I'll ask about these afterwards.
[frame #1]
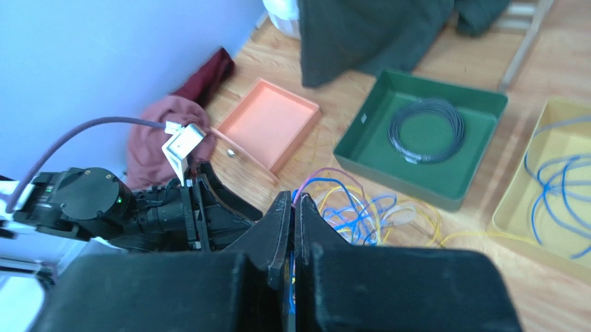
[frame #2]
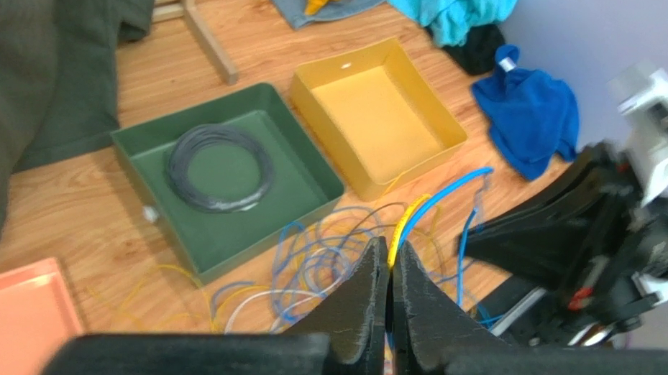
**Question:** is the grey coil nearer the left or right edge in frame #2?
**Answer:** left

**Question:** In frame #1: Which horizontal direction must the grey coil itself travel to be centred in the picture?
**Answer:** left

